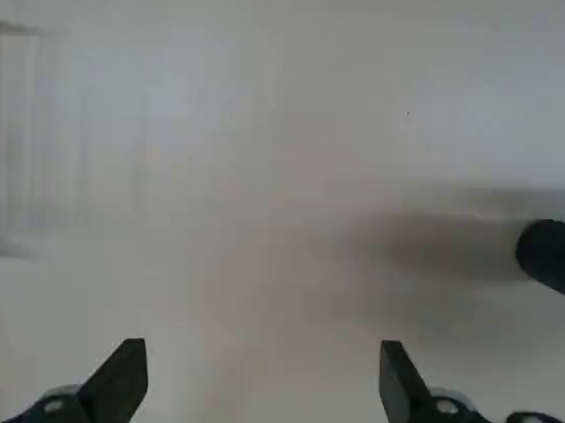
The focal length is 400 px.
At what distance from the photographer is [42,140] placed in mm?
579

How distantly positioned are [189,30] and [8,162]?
12.92 inches

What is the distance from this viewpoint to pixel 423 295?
617mm

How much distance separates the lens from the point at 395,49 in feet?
1.80

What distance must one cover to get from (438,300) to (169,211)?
17.16 inches

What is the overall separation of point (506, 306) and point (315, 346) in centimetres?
30.8

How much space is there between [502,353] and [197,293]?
19.66 inches

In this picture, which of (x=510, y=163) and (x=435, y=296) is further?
(x=435, y=296)

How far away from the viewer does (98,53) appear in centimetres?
55.5

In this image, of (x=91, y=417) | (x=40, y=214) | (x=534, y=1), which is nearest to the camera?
(x=91, y=417)

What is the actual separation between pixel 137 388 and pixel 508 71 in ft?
2.00

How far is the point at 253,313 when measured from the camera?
0.63 metres

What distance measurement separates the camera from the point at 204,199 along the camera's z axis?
1.944 ft

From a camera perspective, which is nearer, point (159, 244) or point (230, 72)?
point (230, 72)

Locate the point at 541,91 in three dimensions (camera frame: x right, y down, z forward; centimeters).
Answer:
(36.5, -17.0, 55.6)

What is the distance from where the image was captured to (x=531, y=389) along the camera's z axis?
645mm

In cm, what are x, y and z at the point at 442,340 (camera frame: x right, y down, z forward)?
(25.5, 20.6, 63.1)

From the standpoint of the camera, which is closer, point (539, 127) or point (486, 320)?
point (539, 127)

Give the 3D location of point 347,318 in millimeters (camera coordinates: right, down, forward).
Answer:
(102, 169, 626)

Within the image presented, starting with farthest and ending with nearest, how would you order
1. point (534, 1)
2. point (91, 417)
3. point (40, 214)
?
point (40, 214) > point (534, 1) > point (91, 417)

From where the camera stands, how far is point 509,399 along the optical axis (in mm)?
650

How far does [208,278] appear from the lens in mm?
616

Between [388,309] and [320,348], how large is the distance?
0.410 feet
